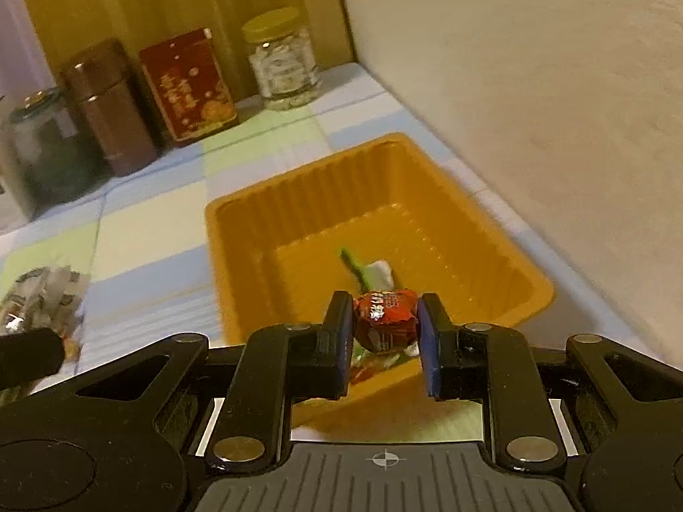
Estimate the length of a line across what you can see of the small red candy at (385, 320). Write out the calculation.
Actual size ~ 1.7 cm
Endpoints: (385, 291), (385, 352)
Size in pixels = 352 - 291 = 61 px
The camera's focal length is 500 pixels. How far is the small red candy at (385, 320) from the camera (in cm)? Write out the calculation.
Depth = focal length * actual size / size in pixels = 500 * 1.7 / 61 = 13.9 cm
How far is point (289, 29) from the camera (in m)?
0.701
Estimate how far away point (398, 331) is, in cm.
12.5
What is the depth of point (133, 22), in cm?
68.8
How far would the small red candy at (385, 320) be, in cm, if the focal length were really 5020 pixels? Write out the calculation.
Depth = focal length * actual size / size in pixels = 5020 * 1.7 / 61 = 139.9 cm
